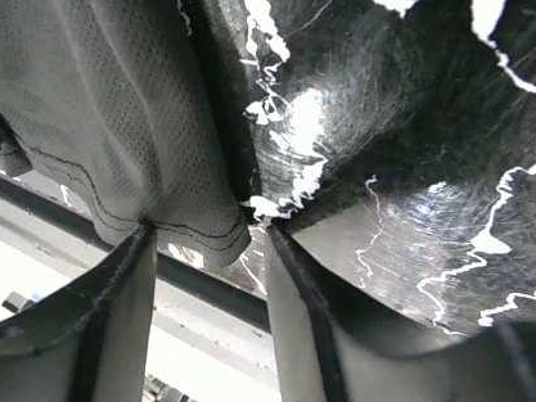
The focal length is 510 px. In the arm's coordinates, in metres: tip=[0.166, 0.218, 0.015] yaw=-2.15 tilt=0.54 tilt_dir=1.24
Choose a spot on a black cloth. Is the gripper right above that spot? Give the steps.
Black cloth: at (1, 17)
Where the gripper would land: (208, 235)
Error right in the image ≈ -0.059 m
Error up in the image ≈ 0.055 m
Image right, in the arm's axes = (cos(yaw), sin(yaw)) = (cos(-2.15), sin(-2.15)) = (-0.547, -0.837)
Image up, in the arm's axes = (-sin(yaw), cos(yaw)) = (0.837, -0.547)
Move = error right × image right + error up × image up = -0.059 × (-0.547, -0.837) + 0.055 × (0.837, -0.547) = (0.078, 0.019) m
New position = tip + move = (0.166, 0.218) + (0.078, 0.019) = (0.244, 0.237) m
Length of the move = √(0.078² + 0.019²) = 0.080 m
Lined up (within 0.02 m)? 0.080 ≥ 0.02, so no
